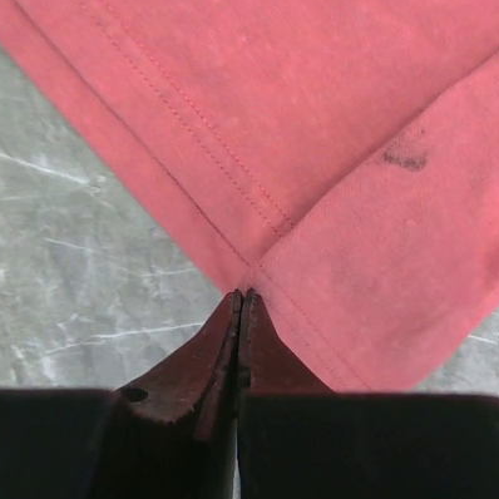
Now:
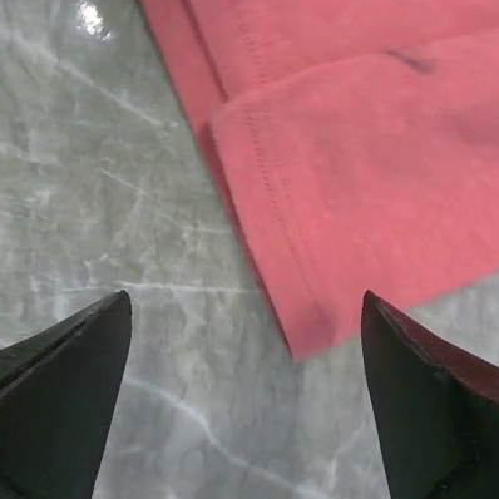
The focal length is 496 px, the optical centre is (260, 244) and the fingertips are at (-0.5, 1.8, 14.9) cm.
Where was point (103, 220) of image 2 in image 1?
[62, 284]
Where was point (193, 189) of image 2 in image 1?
[140, 237]
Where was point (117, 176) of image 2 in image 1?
[61, 241]
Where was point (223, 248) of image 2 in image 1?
[187, 286]
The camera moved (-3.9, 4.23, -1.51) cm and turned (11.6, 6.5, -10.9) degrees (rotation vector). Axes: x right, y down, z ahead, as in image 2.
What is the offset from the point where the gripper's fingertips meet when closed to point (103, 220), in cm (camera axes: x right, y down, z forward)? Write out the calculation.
In image 1: (62, 284)
Lens distortion: small
With the camera's turn undone = (62, 284) rotated by (-11.6, -6.5, 10.9) degrees = (-28, 345)
Disparity in x = -28 − 103 = -131 px
Pixels from centre = -28 − 260 = -288 px
Depth = (focal length × move right − pixels from centre × move ahead) / disparity = (496 × (-3.9) − (-288) × (-1.51)) / (-131) = (-1934.4 − 434.88) / (-131) = -2369.28 / (-131) = 18.1 cm
Right of the camera = (x − centre x) × depth / focal length = (103 − 260) × 18.1 / 496 = -5.7 cm
Down from the camera = (y − centre y) × depth / focal length = (220 − 244) × 18.1 / 496 = -0.9 cm
From the fingertips = (right, down, depth) − fingertips = (-5.7, -0.9, 18.1) − (-0.5, 1.8, 14.9) = (-5.2, -2.7, 3.2) cm
Is that point where the fingertips would close? no
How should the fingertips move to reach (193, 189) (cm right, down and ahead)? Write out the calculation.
In image 1: (140, 237)
Lens distortion: small
With the camera's turn undone = (140, 237) rotated by (-11.6, -6.5, 10.9) degrees = (70, 310)
Disparity in x = 70 − 193 = -123 px
Pixels from centre = 70 − 260 = -190 px
Depth = (focal length × move right − pixels from centre × move ahead) / disparity = (496 × (-3.9) − (-190) × (-1.51)) / (-123) = (-1934.4 − 286.9) / (-123) = -2221.3 / (-123) = 18.1 cm
Right of the camera = (x − centre x) × depth / focal length = (193 − 260) × 18.1 / 496 = -2.4 cm
Down from the camera = (y − centre y) × depth / focal length = (189 − 244) × 18.1 / 496 = -2.0 cm
From the fingertips = (right, down, depth) − fingertips = (-2.4, -2.0, 18.1) − (-0.5, 1.8, 14.9) = (-1.9, -3.8, 3.2) cm
Is that point where the fingertips would close? no
